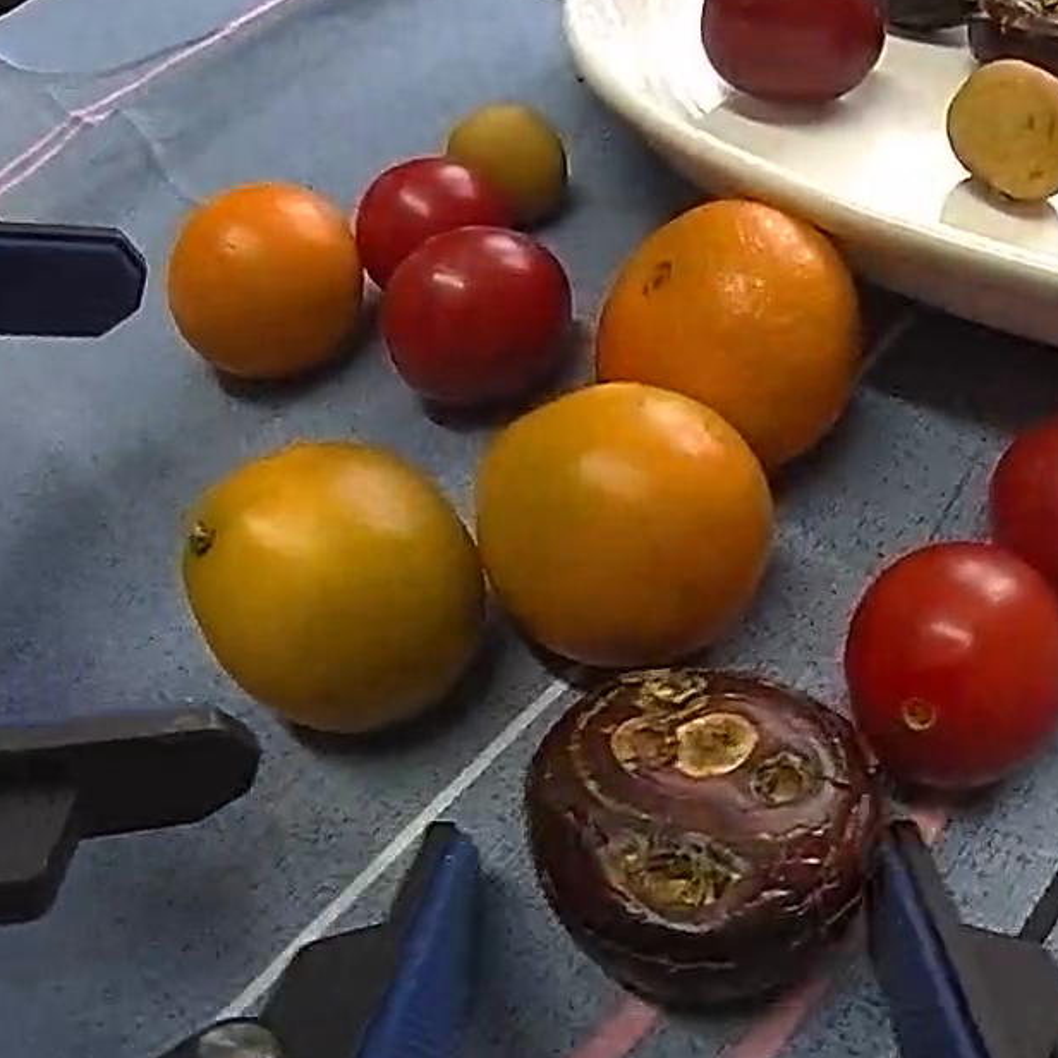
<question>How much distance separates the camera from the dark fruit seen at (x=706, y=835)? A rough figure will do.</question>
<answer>approx. 11 cm</answer>
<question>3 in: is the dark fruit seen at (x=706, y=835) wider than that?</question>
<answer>no</answer>
